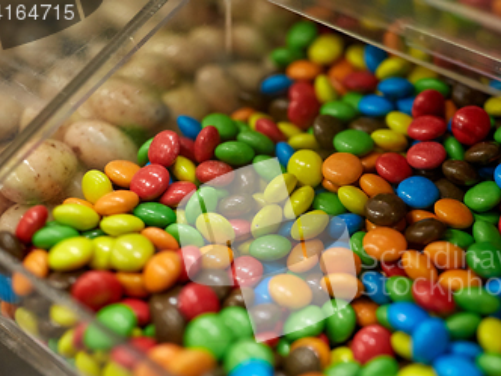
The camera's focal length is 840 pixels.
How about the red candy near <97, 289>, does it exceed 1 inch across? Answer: No.
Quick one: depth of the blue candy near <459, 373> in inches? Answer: 8 inches.
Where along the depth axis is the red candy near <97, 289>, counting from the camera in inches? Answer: 9 inches.
